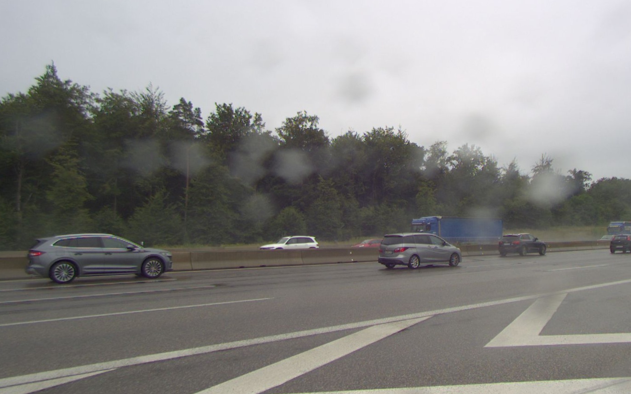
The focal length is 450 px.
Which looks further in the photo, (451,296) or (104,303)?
(104,303)

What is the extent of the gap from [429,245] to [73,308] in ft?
46.8

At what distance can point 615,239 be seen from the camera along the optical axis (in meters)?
34.2

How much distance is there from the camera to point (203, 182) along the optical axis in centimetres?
7021

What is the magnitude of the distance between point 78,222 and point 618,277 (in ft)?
208

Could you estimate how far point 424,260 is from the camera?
2039 cm

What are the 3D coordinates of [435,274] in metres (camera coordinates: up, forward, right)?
(-2.54, 15.10, 4.12)

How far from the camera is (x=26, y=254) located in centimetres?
1520

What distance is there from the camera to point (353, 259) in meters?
26.0

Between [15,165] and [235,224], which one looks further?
[15,165]

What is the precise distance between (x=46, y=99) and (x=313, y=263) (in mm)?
62232

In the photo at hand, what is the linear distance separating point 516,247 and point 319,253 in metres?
15.7

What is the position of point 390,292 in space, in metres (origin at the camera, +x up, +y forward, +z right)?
(-2.11, 10.25, 1.72)

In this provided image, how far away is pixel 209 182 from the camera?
227ft

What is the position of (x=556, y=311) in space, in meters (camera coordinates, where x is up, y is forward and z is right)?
(-1.91, 7.46, 4.19)

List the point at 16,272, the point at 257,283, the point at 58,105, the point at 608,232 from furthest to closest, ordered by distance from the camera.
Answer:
the point at 58,105, the point at 608,232, the point at 16,272, the point at 257,283

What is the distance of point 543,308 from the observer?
7703mm

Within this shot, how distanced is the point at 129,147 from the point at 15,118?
16326 millimetres

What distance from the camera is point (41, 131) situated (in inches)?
2744

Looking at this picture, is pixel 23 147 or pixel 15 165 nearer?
pixel 23 147

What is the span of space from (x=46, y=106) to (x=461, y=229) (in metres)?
62.3

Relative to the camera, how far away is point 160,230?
6612 centimetres

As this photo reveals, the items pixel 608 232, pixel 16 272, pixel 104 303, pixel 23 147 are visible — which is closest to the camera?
pixel 16 272
